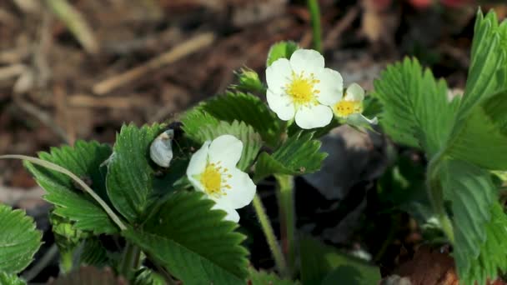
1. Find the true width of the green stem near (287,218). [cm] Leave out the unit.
0.3
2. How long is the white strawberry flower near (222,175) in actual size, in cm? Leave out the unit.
1.9
